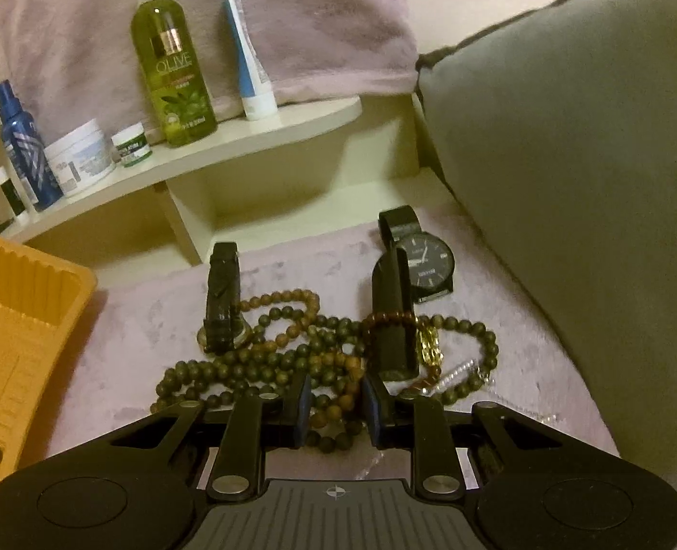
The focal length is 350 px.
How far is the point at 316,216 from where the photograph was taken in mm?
356

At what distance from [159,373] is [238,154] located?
0.576 feet

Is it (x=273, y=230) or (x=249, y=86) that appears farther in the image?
(x=273, y=230)

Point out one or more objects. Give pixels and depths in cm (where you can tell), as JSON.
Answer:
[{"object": "black watch", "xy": [425, 263], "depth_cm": 24.0}, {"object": "mauve cloth", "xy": [144, 328], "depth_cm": 26.0}, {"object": "tangled bead strand", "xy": [288, 362]}]

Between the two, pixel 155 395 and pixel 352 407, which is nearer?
pixel 352 407

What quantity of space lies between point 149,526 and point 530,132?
23.1 centimetres

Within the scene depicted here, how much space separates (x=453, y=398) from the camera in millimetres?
170

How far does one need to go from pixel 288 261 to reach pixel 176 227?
0.113 m

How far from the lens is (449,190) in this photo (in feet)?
1.155

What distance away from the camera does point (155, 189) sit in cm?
27.7

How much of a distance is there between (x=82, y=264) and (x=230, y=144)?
305 millimetres

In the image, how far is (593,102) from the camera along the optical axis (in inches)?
5.12

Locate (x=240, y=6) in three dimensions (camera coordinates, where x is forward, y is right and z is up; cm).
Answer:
(24.3, -8.5, 24.1)

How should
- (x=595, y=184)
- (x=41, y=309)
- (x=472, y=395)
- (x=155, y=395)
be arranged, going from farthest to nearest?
(x=41, y=309) > (x=155, y=395) > (x=472, y=395) > (x=595, y=184)

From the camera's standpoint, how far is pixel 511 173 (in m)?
0.201

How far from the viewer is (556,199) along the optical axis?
0.551 feet

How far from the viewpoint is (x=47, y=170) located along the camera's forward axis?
0.280 meters

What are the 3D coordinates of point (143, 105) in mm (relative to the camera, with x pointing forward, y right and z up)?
(297, -197, 176)
